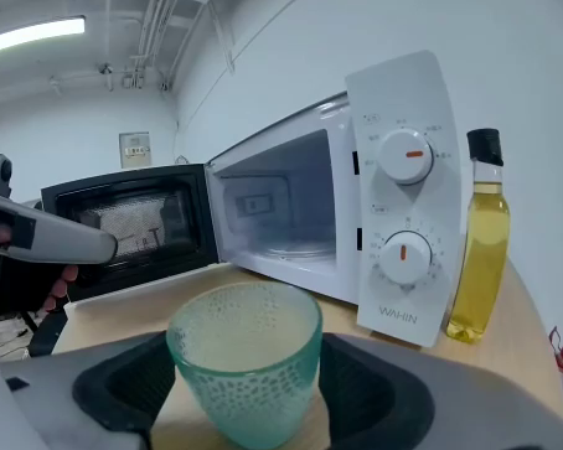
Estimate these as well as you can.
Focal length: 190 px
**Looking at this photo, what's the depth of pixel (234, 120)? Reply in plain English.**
Seen from the camera, pixel (234, 120) lies at a depth of 1425 mm.

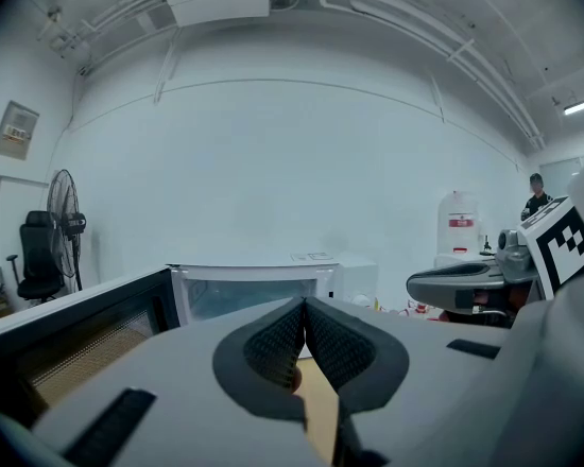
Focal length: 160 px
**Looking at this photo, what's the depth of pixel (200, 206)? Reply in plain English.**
Seen from the camera, pixel (200, 206) lies at a depth of 921 mm.

